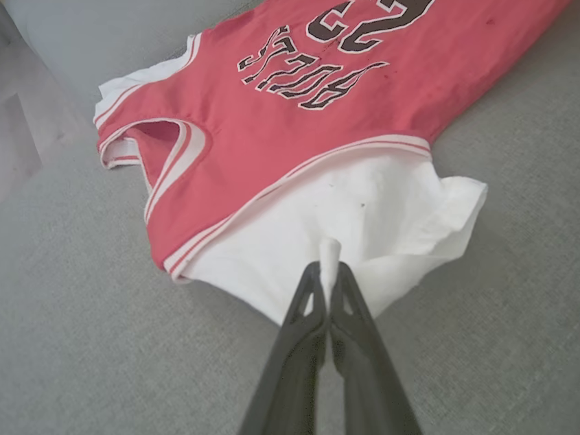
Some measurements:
sensor-to-surface at (305, 140) distance ... 9.0 inches
the surface at (373, 169) compared to the surface at (274, 44), nearer ... the surface at (373, 169)
deeper of the surface at (57, 175) and the surface at (302, 175) ... the surface at (57, 175)
direct distance the surface at (302, 175)–the surface at (274, 44) ... 7.8 inches
the surface at (40, 141) distance from lens ... 56.3 inches
distance from camera to the surface at (368, 171) ... 6.7 inches
line length the surface at (40, 141) to the surface at (57, 175) ... 52.1 inches
